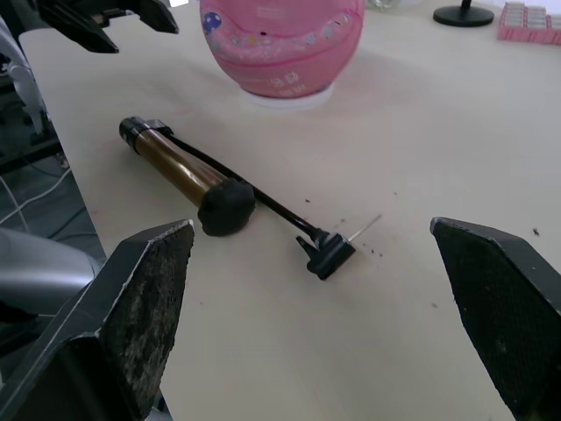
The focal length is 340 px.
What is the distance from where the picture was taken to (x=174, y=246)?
0.289 feet

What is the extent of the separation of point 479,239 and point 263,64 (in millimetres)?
299

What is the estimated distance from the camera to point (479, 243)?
0.260 feet

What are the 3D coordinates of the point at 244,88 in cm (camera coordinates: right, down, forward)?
(-3.9, -13.4, 37.9)

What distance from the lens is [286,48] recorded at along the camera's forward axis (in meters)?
0.324

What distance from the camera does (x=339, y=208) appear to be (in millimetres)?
275

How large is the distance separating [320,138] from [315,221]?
11.4 centimetres

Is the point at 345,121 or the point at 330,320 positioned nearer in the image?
the point at 330,320

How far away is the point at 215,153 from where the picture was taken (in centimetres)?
34.6

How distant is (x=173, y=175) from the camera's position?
0.288m

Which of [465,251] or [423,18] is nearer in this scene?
[465,251]

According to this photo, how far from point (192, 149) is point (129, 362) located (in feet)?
0.950

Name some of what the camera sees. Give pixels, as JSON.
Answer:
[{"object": "needle", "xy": [366, 226]}]

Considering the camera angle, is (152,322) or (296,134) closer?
(152,322)

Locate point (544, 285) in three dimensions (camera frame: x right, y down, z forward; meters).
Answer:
(0.049, 0.014, 0.063)

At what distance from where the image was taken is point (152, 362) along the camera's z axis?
0.230 feet

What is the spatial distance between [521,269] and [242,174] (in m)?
0.268

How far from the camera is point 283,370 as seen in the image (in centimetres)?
19.1
